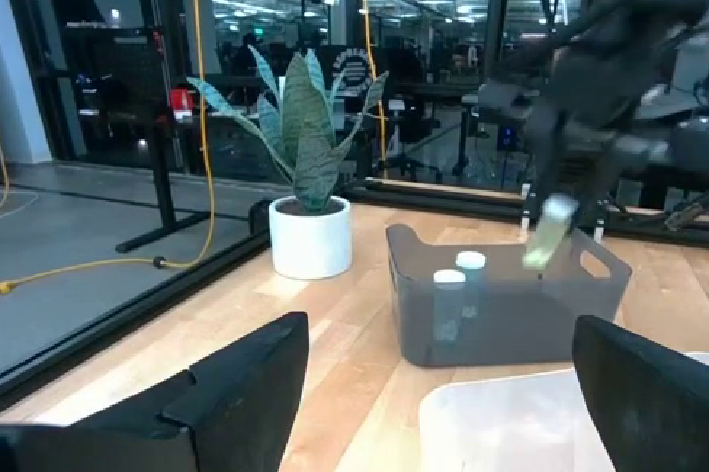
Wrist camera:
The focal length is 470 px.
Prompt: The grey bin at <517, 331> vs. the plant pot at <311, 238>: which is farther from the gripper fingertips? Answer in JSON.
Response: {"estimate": "plant pot"}

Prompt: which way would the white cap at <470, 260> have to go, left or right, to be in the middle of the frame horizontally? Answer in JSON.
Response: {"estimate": "left"}

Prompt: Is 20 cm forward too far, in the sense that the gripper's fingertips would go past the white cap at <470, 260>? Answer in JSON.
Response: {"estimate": false}

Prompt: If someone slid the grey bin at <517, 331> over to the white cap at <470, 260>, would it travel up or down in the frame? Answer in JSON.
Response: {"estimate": "up"}

